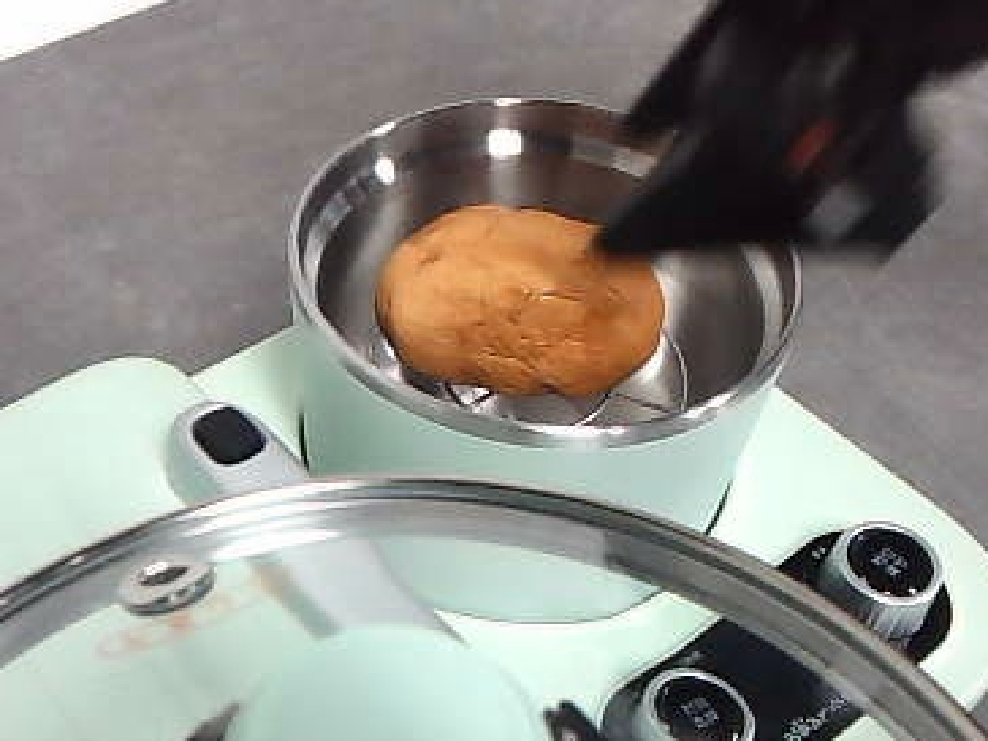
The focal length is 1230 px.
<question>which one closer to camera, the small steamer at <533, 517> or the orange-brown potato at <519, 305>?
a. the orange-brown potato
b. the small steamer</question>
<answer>b.</answer>
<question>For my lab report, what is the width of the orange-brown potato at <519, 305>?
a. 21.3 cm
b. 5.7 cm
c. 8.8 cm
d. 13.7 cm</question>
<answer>c.</answer>
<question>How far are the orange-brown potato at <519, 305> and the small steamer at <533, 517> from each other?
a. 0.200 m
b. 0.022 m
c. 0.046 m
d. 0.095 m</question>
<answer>a.</answer>
